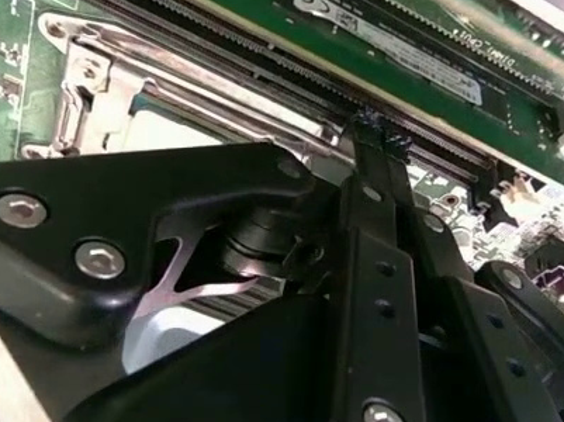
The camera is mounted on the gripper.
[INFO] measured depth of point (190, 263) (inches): 4.2
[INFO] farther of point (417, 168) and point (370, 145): point (417, 168)
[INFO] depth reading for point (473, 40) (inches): 5.2
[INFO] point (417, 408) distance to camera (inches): 2.6
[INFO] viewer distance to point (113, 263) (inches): 2.9
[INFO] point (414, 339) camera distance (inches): 3.1
